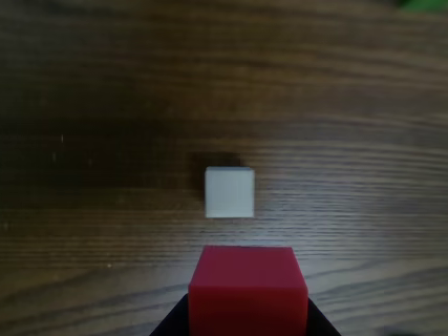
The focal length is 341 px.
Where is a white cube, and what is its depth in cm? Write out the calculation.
Position in the image: (227, 193)
Edge pixels: (204, 192), (254, 192)
Span in pixels = 254 - 204 = 50 px
Real span ≈ 2.8 cm
Depth = focal length · real span / span in pixels = 341 · 2.8 / 50 = 19.1 cm
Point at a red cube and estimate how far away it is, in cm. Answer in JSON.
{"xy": [248, 300], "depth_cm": 8.1}
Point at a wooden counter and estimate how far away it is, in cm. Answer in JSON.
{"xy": [71, 125], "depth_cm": 19.6}
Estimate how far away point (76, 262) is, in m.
0.206
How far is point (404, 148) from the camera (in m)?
0.217
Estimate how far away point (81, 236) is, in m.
0.204
